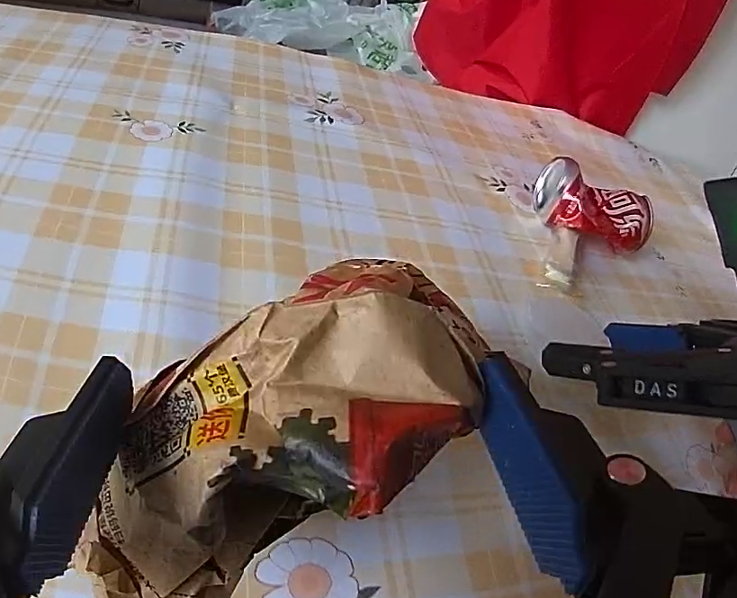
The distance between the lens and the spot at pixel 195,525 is 9.5 cm.
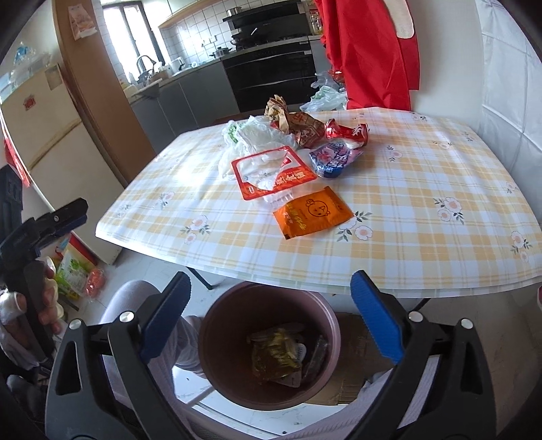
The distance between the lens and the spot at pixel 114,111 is 93.4 cm.
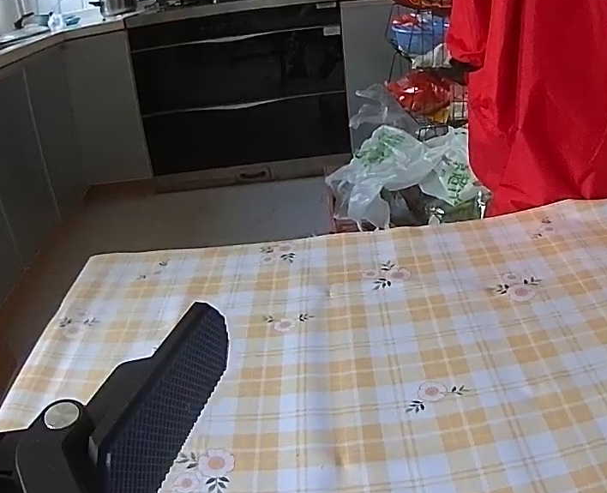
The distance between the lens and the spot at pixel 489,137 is 96.3 cm.
